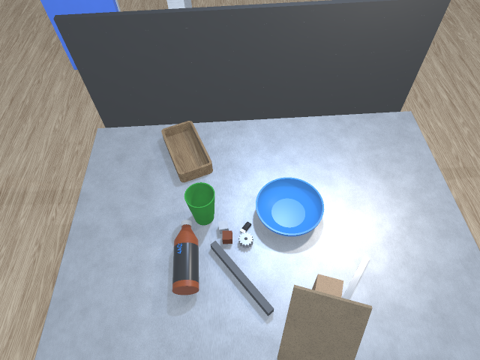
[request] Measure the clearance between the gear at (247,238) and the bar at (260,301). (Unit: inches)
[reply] Around 2 inches.
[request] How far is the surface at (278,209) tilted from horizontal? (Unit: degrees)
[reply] Around 0 degrees.
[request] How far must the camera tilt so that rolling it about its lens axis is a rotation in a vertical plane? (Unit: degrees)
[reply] Around 54 degrees.
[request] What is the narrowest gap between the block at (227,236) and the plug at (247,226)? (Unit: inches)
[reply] Around 1 inch.
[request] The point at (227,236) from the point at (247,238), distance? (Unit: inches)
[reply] Around 2 inches.
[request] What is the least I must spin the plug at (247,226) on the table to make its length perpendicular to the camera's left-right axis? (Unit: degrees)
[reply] Around 39 degrees.
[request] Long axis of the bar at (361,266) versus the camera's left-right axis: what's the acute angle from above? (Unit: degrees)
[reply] Around 55 degrees.
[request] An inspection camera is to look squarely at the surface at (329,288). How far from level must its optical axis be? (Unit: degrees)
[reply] Around 90 degrees.
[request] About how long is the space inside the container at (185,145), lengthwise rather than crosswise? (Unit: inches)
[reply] Around 8 inches.
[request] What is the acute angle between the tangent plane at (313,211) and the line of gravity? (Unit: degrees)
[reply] Around 57 degrees.
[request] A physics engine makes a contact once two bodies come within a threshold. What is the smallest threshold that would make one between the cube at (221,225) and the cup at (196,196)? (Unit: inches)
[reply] Around 1 inch.
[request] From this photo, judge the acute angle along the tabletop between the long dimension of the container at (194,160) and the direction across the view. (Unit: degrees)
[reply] Around 67 degrees.
